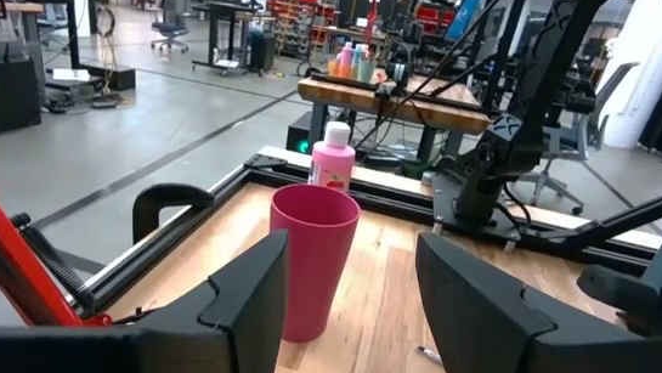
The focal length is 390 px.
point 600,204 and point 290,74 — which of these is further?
point 290,74

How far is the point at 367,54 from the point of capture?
70.52 inches

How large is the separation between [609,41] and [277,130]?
404.9 centimetres

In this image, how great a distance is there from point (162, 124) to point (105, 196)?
1.36 meters

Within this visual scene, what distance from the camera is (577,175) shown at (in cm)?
382.6

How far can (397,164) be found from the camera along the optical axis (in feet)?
8.82

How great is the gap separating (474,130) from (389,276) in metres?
1.21

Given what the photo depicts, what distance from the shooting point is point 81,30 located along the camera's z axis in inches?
156.48

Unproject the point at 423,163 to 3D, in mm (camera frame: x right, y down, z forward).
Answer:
(612, -155, 2647)

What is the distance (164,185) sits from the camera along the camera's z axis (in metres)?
0.49

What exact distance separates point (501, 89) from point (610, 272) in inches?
56.92

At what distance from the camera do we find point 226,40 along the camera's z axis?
5840 millimetres

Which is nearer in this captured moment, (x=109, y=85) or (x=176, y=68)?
(x=109, y=85)

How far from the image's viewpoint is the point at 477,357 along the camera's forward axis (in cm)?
7.4

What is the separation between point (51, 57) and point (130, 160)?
2.05 meters

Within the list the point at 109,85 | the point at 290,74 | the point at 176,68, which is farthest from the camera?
the point at 290,74

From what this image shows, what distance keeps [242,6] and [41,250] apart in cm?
551.6

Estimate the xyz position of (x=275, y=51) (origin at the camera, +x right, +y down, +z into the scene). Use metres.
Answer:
(-0.837, -2.008, 5.837)

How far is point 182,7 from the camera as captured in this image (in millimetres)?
5256

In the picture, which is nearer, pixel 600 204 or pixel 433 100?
pixel 433 100

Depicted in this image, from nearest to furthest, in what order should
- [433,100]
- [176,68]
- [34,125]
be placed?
[433,100] < [34,125] < [176,68]

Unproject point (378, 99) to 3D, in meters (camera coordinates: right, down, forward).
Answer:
(0.186, -0.346, 1.566)

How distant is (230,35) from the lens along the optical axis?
5596 mm
